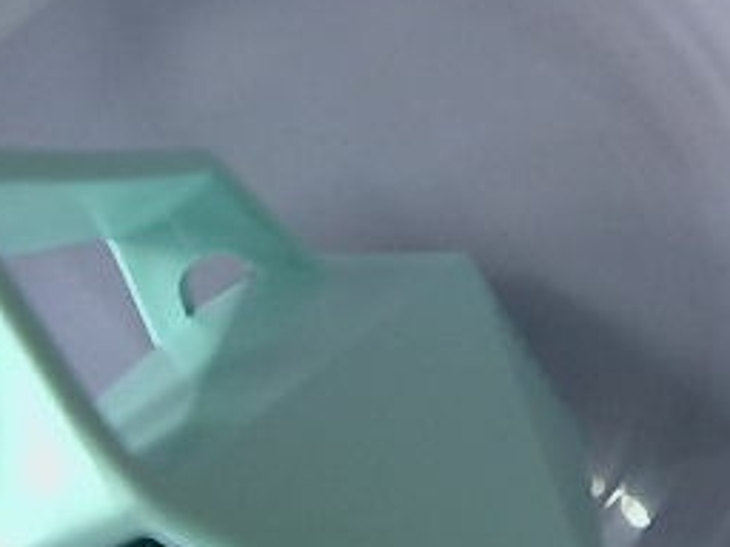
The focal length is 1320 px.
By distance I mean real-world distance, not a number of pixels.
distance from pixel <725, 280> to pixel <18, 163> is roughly 4 inches
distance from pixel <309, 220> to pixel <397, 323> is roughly 2 inches
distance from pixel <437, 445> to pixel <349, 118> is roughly 3 inches
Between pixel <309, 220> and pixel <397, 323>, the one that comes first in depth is pixel <397, 323>.
